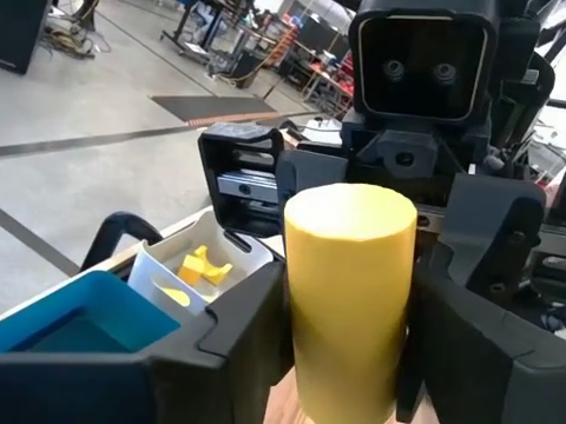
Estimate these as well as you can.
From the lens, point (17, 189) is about 6.0 feet away.
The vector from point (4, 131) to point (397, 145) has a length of 8.3 feet.
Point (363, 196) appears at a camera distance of 0.3 feet.
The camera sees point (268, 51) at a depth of 16.8 feet.
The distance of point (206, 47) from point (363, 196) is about 18.8 feet.
